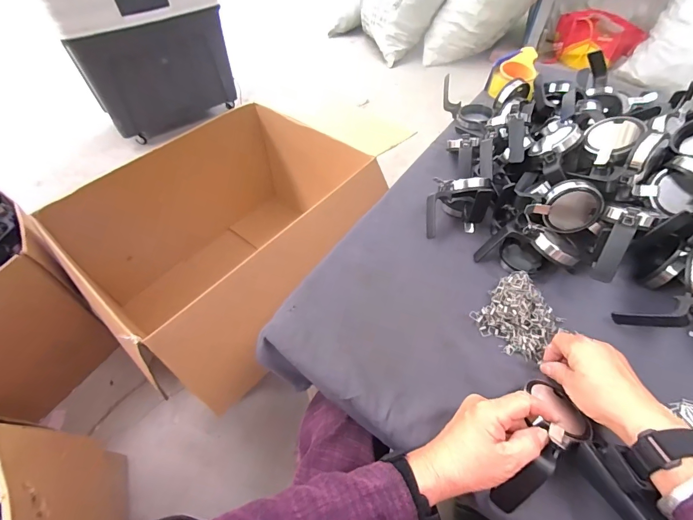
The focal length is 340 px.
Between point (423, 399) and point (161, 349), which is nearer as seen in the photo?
point (423, 399)

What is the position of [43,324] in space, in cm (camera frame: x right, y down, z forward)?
(-65.8, 14.0, 74.7)

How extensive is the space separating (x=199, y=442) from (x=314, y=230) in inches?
21.87

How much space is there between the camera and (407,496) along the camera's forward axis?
0.961ft

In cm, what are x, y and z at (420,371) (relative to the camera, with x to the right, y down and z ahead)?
(8.7, 13.2, 40.9)

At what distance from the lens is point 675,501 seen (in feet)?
0.856

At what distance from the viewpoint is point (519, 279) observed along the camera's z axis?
17.87 inches

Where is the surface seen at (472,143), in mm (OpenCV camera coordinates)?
(220, -204, 600)

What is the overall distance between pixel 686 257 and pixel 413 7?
193.7 cm

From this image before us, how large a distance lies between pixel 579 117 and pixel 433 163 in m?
0.234

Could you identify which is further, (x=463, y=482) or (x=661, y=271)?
(x=661, y=271)

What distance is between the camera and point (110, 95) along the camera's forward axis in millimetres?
1299

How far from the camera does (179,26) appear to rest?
4.357 feet

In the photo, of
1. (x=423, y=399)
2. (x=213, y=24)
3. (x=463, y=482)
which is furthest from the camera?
(x=213, y=24)

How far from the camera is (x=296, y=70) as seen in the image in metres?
1.833

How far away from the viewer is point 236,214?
1.247 meters

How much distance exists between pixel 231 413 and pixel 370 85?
1724 millimetres

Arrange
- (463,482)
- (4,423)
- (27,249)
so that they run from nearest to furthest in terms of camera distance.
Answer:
(463,482), (4,423), (27,249)

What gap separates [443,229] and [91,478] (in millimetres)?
713

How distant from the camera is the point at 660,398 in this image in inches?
15.36

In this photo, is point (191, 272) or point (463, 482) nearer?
point (463, 482)

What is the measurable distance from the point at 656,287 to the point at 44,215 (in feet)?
3.558

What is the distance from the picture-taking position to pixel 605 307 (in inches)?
18.12
